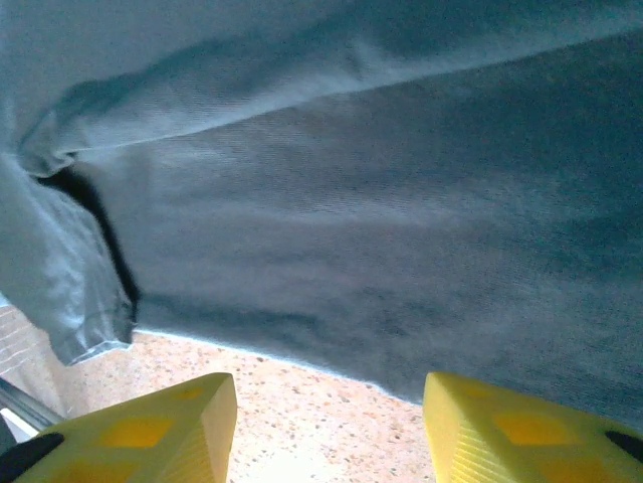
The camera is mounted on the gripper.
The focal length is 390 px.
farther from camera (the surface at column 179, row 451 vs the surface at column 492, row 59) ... the surface at column 492, row 59
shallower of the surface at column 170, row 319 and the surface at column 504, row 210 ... the surface at column 504, row 210
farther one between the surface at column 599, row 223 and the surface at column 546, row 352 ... the surface at column 546, row 352
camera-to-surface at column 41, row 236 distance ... 285 millimetres
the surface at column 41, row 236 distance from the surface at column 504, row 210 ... 310 millimetres
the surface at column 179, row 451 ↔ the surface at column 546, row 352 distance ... 110 millimetres
